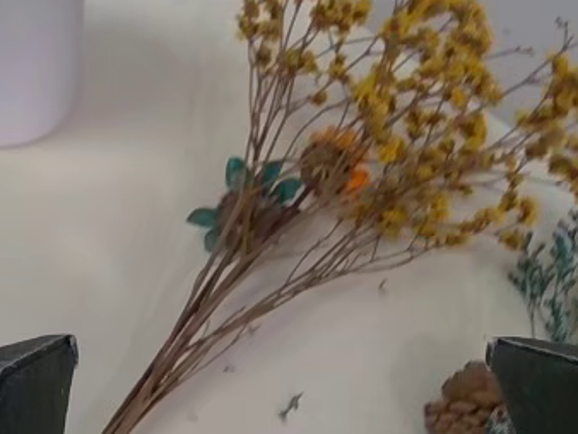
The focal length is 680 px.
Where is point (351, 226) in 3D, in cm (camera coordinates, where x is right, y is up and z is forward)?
(2.8, -0.5, 31.1)

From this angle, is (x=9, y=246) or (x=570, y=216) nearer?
(x=9, y=246)

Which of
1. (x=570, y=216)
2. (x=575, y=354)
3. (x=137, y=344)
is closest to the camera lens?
(x=575, y=354)

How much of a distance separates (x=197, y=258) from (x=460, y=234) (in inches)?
4.95

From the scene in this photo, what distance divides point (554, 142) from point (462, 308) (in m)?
0.08

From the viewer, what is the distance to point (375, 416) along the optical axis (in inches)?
10.59

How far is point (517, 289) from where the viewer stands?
1.088 ft

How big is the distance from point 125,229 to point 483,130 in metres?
0.15

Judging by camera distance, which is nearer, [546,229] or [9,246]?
[9,246]

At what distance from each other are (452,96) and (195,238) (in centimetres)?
11.7

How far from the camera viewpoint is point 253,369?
0.861 ft

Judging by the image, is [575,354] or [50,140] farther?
[50,140]

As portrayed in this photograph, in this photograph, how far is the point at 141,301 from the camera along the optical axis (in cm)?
26.2

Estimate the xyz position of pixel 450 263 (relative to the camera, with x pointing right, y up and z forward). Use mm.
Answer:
(76, -23, 325)

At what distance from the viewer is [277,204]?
10.87 inches

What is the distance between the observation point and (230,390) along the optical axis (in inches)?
10.00

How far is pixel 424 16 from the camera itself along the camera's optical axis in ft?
0.87

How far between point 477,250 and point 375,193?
6.9cm

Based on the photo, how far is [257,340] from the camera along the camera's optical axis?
270 millimetres

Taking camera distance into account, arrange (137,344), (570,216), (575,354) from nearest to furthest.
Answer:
(575,354)
(137,344)
(570,216)

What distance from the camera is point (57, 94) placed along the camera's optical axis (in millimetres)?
279

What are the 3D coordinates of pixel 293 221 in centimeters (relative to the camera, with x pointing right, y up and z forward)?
(0.1, -0.2, 27.8)

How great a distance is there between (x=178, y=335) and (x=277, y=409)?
48 mm
